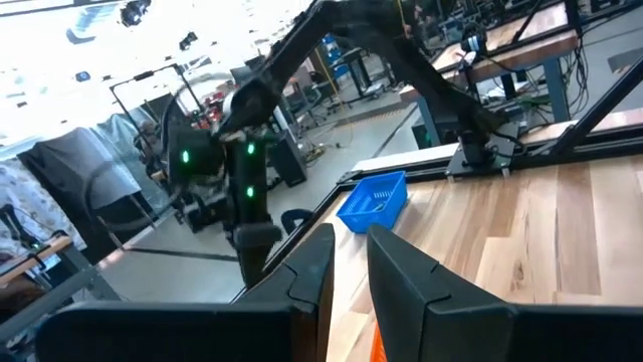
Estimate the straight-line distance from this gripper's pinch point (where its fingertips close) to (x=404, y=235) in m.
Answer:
0.520

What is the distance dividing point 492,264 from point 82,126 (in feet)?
16.430

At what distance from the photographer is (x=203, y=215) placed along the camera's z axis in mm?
428

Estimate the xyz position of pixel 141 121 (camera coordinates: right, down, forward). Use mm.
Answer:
(-2480, -848, 4396)

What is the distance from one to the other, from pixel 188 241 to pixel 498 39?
3588mm

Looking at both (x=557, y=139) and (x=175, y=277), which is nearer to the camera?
(x=557, y=139)

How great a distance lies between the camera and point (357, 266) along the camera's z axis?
0.584 meters

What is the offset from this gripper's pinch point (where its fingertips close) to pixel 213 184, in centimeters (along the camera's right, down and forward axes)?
(-15.9, -1.8, 33.0)

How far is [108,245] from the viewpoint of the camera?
426.6cm

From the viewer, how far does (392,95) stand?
5363mm

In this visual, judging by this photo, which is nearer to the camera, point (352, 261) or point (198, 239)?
point (352, 261)

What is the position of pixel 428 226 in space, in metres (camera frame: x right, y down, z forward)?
(0.193, 0.079, 0.598)

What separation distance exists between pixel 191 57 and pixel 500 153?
5.160 meters

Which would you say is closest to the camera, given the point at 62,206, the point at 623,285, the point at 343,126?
the point at 623,285

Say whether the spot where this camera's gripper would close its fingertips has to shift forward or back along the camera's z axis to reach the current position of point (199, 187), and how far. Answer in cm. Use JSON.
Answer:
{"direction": "forward", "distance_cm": 32.3}

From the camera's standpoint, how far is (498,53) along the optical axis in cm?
151.3

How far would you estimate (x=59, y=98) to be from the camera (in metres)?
3.995

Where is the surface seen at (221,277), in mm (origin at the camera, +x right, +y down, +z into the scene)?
(-834, 763, 2654)

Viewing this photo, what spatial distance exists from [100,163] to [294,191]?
2.507 metres

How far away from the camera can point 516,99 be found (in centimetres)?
261.4

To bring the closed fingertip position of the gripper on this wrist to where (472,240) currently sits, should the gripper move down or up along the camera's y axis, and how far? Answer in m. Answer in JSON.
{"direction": "down", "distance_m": 0.071}

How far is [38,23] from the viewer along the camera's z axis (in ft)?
12.277

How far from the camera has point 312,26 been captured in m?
0.459

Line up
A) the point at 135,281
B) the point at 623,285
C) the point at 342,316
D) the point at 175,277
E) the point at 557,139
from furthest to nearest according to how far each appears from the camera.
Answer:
the point at 135,281 > the point at 175,277 > the point at 557,139 > the point at 342,316 > the point at 623,285

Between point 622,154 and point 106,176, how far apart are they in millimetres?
4806

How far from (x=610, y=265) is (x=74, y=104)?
522.0 cm

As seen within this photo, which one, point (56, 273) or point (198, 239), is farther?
point (198, 239)
